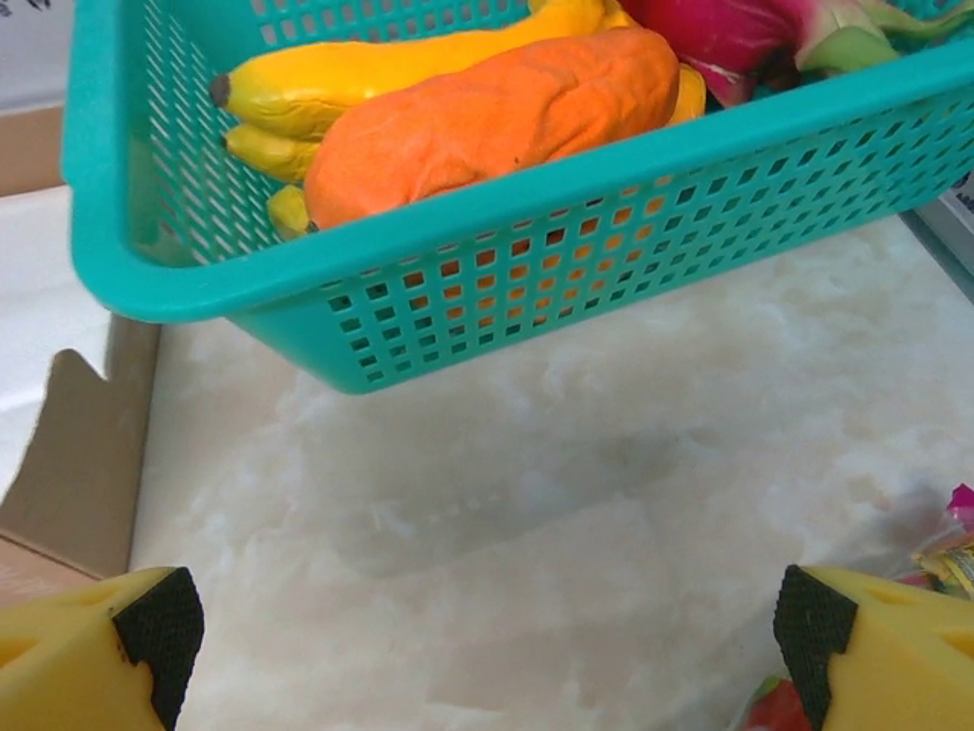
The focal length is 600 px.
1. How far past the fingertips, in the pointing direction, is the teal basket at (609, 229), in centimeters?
The teal basket at (609, 229): 11.1 cm.
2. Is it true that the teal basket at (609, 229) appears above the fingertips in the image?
Yes.
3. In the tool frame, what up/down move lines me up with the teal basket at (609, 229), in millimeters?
Shift 33 mm up.
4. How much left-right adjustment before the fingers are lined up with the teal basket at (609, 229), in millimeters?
About 36 mm to the right, I think.
